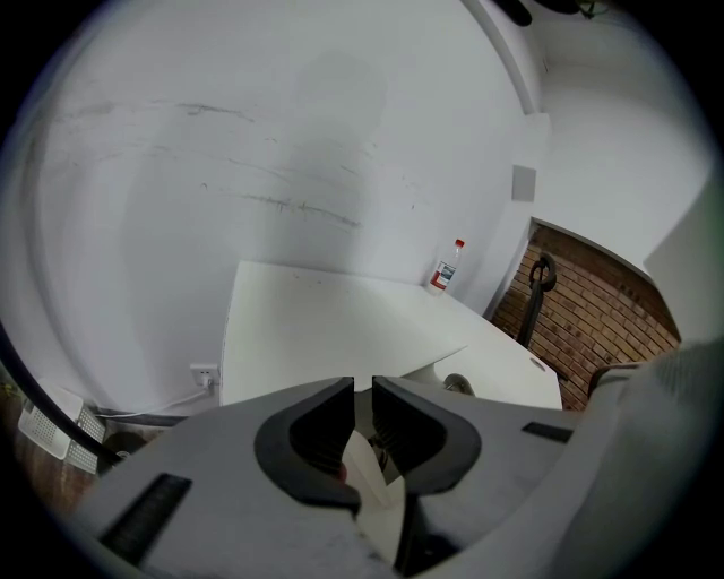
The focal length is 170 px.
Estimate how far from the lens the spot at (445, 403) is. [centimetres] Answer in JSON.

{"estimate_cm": 6.5}

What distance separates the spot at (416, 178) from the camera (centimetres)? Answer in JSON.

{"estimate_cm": 46.3}

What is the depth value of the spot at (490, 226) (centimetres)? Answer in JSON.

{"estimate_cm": 85.7}

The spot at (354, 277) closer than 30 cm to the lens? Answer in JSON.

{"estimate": false}

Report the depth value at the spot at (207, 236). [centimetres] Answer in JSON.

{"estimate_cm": 27.3}

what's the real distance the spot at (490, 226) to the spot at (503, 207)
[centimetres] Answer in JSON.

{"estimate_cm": 22.0}

